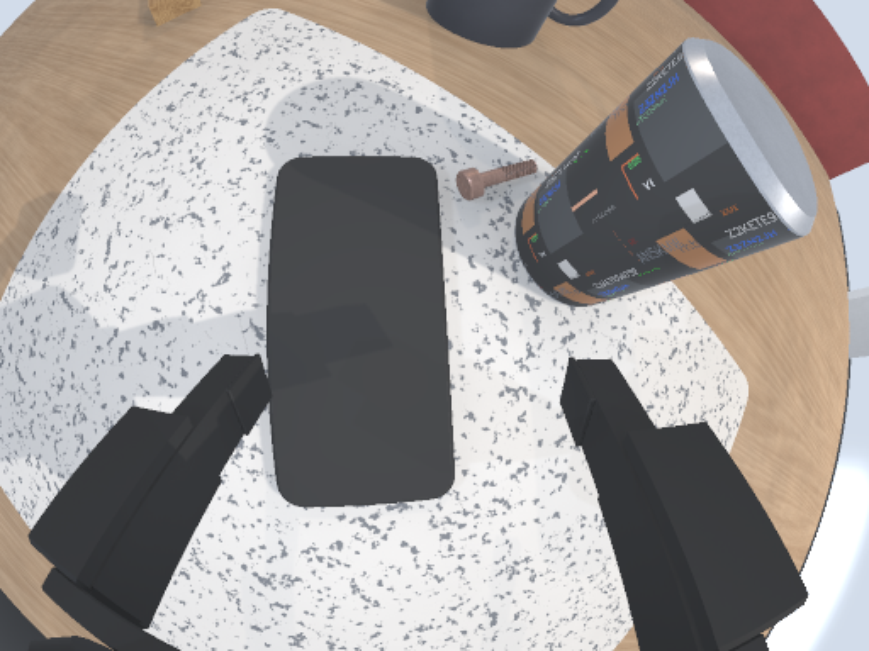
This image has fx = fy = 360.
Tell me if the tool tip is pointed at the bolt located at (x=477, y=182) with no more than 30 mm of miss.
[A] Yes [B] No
B
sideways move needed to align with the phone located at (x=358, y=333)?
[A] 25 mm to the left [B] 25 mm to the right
A
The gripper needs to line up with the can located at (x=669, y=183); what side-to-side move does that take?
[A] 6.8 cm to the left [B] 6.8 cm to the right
B
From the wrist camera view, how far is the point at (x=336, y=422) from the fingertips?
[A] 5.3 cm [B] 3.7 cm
A
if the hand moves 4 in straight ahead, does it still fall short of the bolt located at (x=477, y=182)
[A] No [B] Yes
A
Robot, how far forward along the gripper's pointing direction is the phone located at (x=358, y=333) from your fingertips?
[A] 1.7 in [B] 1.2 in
A
